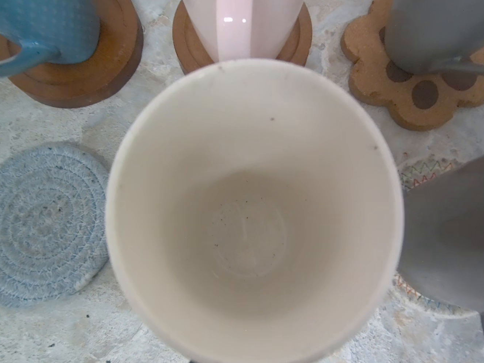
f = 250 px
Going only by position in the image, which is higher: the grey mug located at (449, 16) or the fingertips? The grey mug located at (449, 16).
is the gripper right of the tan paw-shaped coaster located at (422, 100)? Nope.
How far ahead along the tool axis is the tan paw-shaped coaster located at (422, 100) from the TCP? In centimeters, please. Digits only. 14.4
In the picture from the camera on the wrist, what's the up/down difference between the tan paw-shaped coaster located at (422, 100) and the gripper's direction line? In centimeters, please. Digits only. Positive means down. -7.5
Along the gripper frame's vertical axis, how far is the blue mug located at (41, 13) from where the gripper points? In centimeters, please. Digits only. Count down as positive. -12.1
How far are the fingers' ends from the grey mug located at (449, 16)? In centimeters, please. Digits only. 20.3
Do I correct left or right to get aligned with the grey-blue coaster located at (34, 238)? left
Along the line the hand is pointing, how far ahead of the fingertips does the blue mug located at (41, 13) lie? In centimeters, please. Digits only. 11.9
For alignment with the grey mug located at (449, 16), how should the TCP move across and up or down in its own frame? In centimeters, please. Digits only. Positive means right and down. [11.9, -11.8]
